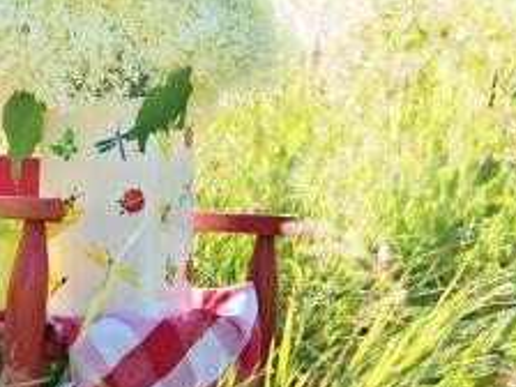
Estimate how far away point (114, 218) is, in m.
2.428
